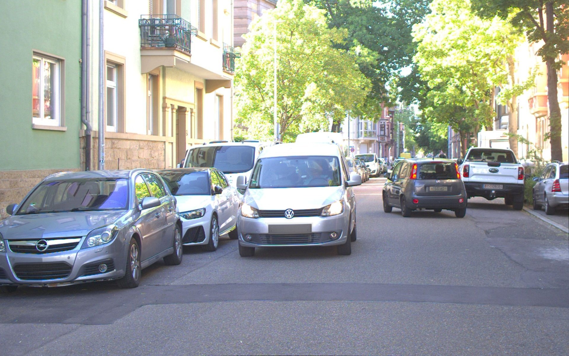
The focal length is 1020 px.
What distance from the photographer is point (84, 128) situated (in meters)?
23.6

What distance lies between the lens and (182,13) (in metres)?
31.4

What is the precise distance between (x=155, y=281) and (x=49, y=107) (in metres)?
10.0

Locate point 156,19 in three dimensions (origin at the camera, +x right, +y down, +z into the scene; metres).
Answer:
(-3.68, -4.51, 29.72)

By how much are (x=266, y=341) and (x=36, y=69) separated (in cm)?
1366

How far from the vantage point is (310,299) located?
1086cm

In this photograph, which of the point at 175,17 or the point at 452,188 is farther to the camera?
the point at 175,17

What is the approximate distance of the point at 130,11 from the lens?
26898 mm

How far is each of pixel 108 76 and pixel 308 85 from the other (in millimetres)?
34952

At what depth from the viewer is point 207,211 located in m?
16.8

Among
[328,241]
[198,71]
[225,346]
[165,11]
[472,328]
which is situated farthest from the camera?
[198,71]

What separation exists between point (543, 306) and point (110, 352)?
4764 millimetres

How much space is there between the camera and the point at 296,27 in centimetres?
5931

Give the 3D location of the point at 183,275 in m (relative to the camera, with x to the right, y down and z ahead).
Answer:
(-1.33, 1.35, 13.69)

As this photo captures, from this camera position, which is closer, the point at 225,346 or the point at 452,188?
the point at 225,346

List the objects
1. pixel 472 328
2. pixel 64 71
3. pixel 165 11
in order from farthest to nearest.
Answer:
pixel 165 11 > pixel 64 71 > pixel 472 328

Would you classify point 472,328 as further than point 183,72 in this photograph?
No

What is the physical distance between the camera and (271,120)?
64.7 meters

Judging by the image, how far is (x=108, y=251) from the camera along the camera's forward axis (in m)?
11.5

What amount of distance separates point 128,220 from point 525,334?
5.12 m

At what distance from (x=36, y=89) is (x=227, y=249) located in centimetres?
594

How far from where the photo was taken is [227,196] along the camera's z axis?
17954 mm

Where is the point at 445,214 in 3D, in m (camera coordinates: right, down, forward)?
(4.28, 1.05, 26.74)
